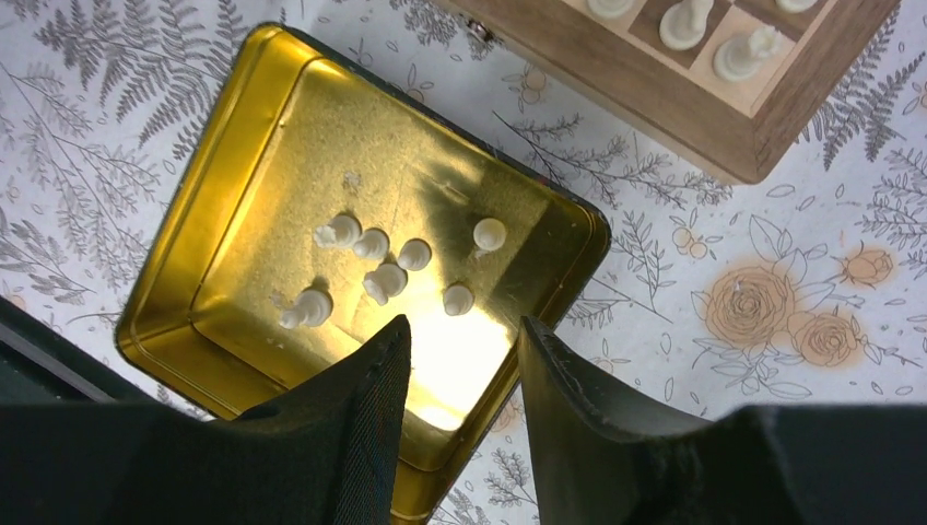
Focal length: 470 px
Counting only the direction the gripper points, the square wooden chessboard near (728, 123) is ahead of the jaw tips by 9.4 cm.
The arm's lateral step to align the jaws with the gold tin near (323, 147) is 7.5 cm to the left.
Depth-wise, along the approach, the gold tin lies in front of the fingers by 12.3 cm.
